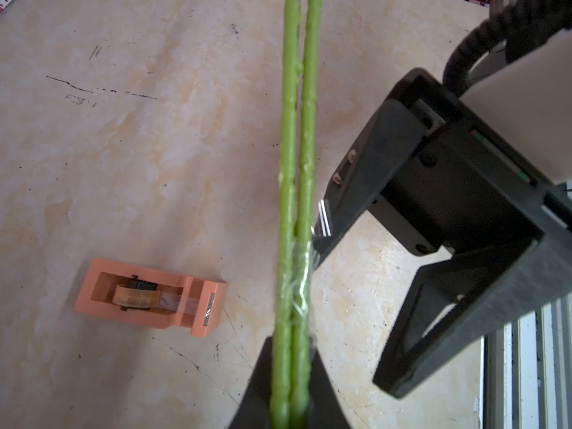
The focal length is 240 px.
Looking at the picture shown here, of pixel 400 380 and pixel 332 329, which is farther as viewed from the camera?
pixel 332 329

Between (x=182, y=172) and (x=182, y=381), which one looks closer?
(x=182, y=381)

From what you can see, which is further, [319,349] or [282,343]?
[319,349]

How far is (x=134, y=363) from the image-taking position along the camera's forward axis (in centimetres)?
24.4

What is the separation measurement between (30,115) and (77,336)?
260mm

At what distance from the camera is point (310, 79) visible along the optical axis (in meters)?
0.07

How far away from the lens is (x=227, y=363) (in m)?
0.25

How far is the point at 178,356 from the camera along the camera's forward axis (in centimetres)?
24.9

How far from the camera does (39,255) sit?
0.26 metres

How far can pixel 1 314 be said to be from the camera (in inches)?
9.70

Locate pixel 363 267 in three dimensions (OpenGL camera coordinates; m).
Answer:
(0.091, -0.058, -0.284)

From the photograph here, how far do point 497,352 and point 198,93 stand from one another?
1.542 feet

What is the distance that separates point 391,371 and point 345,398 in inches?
7.63

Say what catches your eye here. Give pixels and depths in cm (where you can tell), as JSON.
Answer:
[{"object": "clear strip", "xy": [323, 222]}, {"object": "tape dispenser", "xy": [150, 293], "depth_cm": 21.0}, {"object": "stems", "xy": [308, 148], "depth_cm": 6.6}]

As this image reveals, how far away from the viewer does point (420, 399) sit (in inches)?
10.03

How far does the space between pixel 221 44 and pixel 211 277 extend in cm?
30.9

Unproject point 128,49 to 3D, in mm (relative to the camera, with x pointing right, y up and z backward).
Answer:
(-220, 215, -335)

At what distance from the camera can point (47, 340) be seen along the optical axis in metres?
0.24
